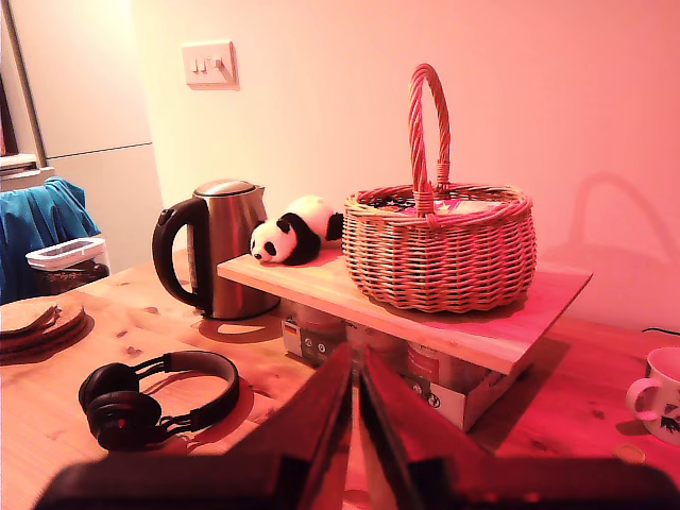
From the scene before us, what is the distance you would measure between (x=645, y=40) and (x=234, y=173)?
33.86 inches

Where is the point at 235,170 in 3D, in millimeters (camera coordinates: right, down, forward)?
(-269, -205, 1173)

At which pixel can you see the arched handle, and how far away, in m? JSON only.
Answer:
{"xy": [417, 119], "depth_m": 0.490}

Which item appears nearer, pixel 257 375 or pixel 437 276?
pixel 437 276

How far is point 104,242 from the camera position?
118.5 centimetres

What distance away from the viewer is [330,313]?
661 mm

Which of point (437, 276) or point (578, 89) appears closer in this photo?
point (437, 276)

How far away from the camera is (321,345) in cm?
68.5

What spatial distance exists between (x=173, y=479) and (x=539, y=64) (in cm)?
82.5

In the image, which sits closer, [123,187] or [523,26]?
[523,26]

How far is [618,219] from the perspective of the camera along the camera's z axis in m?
0.750

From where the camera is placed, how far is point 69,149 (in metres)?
2.373

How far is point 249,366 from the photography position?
28.22 inches

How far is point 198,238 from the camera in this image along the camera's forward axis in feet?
2.657

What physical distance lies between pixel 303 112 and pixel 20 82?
6.448 ft

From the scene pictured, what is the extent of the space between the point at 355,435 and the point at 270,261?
29.1 centimetres

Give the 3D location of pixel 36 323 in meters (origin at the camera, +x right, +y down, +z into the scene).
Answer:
(-0.491, 0.109, 0.771)

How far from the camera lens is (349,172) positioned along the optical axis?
99.1 cm
